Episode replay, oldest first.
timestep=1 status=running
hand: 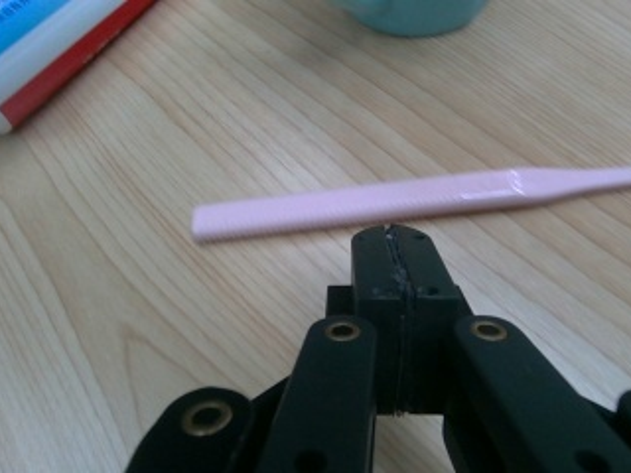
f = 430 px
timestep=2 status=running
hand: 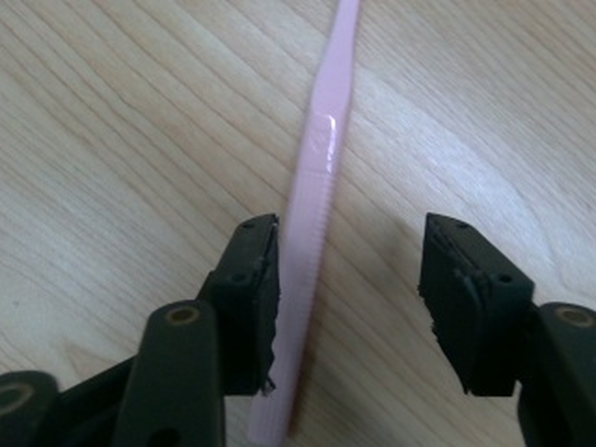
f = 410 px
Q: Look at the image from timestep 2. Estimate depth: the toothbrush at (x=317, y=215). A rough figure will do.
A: 13cm from the camera.
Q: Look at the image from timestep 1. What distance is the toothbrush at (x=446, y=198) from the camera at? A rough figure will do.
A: The camera is 13cm from the toothbrush at (x=446, y=198).
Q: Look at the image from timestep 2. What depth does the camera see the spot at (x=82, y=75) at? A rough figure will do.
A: That's 14cm.
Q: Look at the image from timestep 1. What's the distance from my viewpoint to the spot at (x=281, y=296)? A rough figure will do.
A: 13cm or so.
